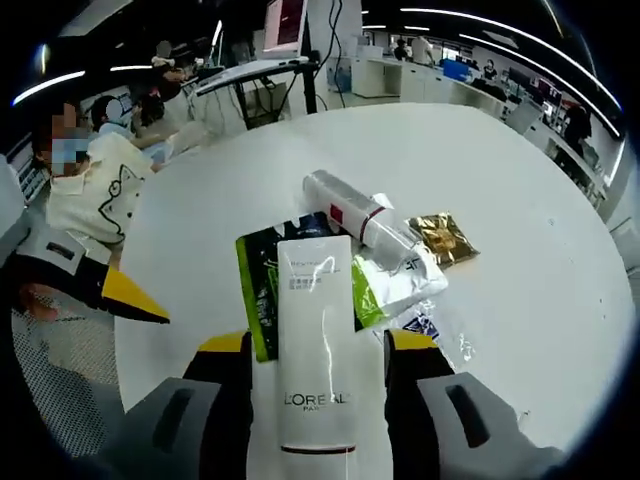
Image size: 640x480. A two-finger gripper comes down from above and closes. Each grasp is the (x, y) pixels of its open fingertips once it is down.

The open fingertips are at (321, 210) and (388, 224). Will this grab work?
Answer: No

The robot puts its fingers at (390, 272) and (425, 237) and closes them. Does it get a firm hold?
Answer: No

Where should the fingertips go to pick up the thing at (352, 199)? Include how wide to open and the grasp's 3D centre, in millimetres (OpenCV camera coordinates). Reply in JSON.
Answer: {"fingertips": [[333, 237], [402, 217]], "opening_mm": 68, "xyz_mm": [45, -12, 175]}

